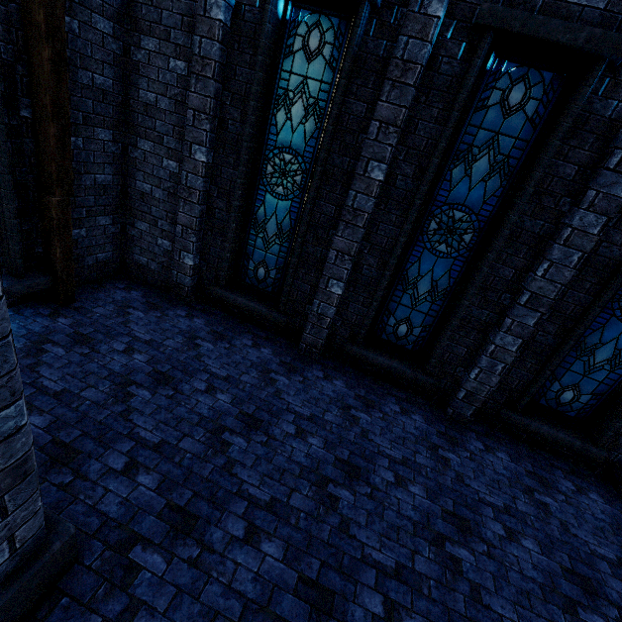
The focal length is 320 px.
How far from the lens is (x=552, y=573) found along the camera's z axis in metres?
3.76

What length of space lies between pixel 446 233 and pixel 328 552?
4.71m

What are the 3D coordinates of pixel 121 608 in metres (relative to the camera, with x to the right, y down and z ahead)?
(-1.50, 2.36, 2.51)

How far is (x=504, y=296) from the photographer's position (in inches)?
199

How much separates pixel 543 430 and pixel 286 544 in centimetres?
481

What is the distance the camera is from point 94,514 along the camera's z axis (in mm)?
3013

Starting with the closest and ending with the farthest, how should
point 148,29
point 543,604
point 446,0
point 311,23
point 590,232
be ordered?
1. point 543,604
2. point 446,0
3. point 590,232
4. point 311,23
5. point 148,29

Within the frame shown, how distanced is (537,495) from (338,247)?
4.92 meters

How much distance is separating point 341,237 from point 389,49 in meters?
2.61

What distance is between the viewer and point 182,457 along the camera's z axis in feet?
12.3

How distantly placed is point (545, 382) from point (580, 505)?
6.16ft

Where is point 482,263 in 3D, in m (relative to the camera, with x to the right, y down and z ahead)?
(2.68, -0.73, 4.92)

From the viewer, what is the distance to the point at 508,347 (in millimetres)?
5040

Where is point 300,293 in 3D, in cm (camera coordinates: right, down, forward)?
(-20, -34, 613)

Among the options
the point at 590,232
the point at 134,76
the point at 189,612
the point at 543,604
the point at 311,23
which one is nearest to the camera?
the point at 189,612

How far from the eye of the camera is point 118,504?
3141 millimetres

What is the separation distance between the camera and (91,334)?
5133 mm

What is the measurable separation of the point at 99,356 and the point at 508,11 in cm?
704

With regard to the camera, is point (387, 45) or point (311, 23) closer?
point (387, 45)

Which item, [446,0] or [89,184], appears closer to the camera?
[446,0]

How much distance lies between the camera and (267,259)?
6.34 m

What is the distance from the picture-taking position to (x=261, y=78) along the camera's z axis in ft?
16.3
